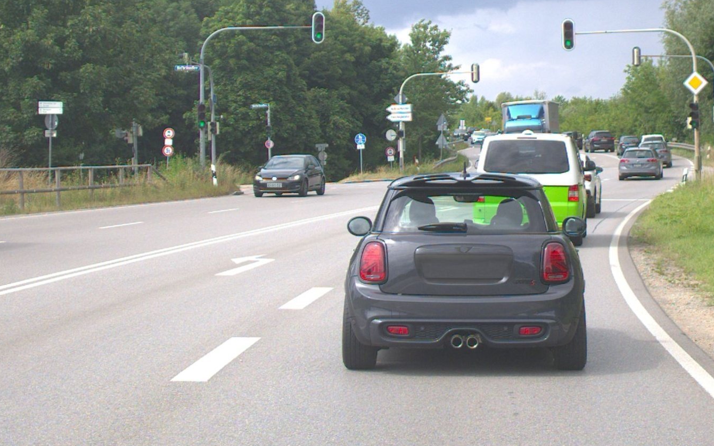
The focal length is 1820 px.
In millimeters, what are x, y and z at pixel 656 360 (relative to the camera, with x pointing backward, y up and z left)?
(-13834, -1038, -2276)

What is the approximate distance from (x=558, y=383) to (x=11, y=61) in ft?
177

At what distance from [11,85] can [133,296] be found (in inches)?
1774

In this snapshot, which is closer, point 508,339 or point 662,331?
point 508,339

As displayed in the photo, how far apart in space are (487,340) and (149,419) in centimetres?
266

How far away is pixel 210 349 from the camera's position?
1455 cm

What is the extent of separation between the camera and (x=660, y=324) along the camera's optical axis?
16.8 m

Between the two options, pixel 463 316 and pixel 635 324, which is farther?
pixel 635 324

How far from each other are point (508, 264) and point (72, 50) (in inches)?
2075

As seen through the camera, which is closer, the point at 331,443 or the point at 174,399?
the point at 331,443

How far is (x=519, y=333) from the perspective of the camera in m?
12.1

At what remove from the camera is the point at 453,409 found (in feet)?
36.8

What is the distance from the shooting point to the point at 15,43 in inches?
2510

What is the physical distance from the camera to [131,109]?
219 ft

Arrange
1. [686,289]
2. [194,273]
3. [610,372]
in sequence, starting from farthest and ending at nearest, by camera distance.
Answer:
1. [194,273]
2. [686,289]
3. [610,372]

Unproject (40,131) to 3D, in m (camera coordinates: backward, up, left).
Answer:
(-63.38, 3.13, 10.93)

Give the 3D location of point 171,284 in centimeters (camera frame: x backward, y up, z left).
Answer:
(-2174, -72, 221)

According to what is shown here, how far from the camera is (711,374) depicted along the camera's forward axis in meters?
13.0

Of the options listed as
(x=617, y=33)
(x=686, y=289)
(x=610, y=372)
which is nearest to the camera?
(x=610, y=372)

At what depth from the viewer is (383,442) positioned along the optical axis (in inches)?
389

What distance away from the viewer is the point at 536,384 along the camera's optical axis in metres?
12.4

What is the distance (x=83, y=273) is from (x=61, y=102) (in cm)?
3893

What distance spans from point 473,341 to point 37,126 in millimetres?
52030
